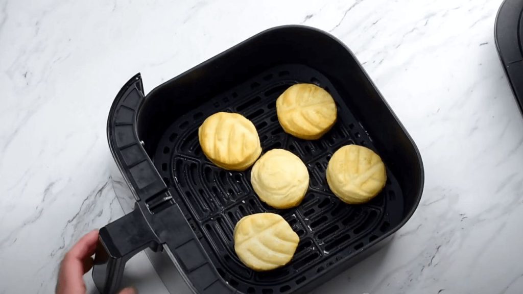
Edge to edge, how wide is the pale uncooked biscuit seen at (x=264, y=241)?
6.8 centimeters
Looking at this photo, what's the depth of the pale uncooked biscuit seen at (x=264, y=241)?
97.4 centimeters
